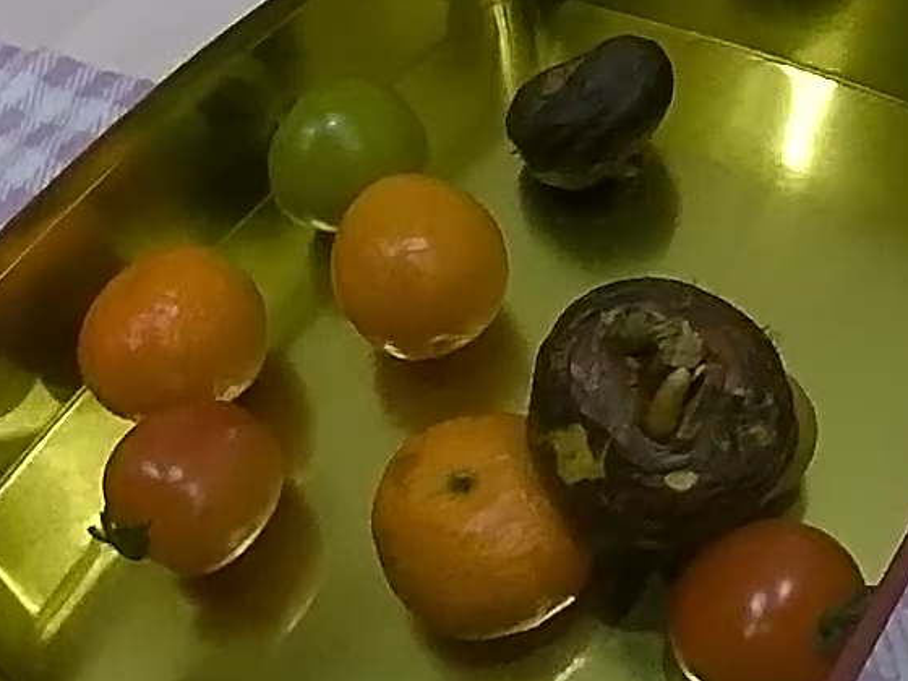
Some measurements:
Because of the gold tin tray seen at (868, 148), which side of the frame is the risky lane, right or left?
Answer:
Right
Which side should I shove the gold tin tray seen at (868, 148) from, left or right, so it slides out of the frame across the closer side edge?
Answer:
Left
